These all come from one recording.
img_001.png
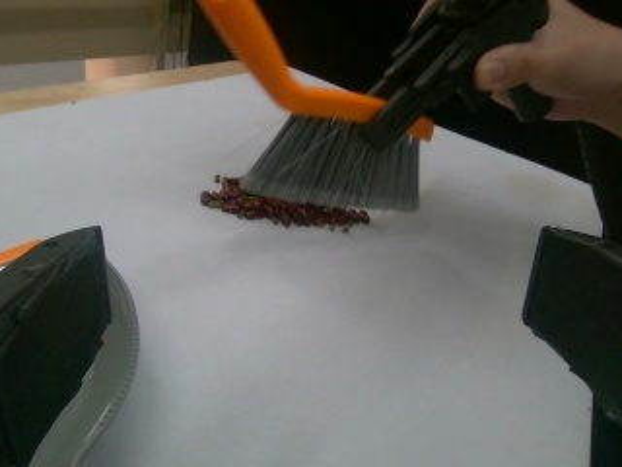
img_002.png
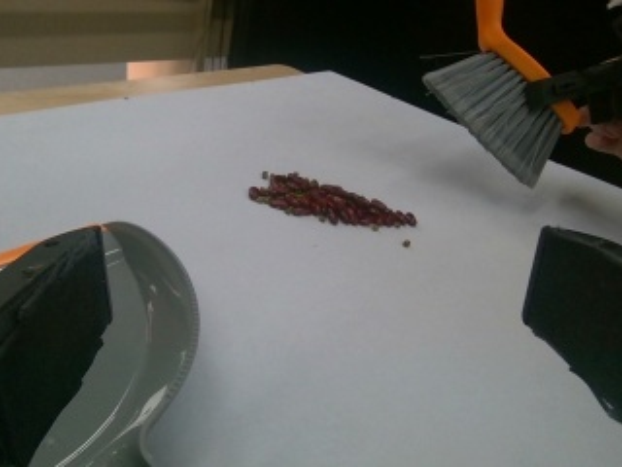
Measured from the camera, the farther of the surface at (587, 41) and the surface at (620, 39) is the surface at (587, 41).
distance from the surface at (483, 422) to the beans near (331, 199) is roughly 198 millimeters
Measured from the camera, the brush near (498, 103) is 396 millimeters away.
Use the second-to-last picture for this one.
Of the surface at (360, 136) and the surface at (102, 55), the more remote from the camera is the surface at (102, 55).
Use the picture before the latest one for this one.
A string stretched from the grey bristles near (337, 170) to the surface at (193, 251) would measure 112 millimeters.
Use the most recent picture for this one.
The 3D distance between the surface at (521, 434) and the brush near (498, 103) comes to 289 millimeters.
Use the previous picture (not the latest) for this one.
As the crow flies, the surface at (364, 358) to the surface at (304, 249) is 97 millimeters.
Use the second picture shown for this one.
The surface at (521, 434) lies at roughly 214 millimeters from the camera.
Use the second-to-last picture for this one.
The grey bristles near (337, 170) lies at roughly 293 millimeters from the camera.
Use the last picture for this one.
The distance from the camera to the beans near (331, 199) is 356 millimeters.
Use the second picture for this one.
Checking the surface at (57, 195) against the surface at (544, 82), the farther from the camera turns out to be the surface at (544, 82).
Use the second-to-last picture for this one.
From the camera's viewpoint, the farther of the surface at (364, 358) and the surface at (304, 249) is the surface at (304, 249).
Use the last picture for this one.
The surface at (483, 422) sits 214 millimeters from the camera.
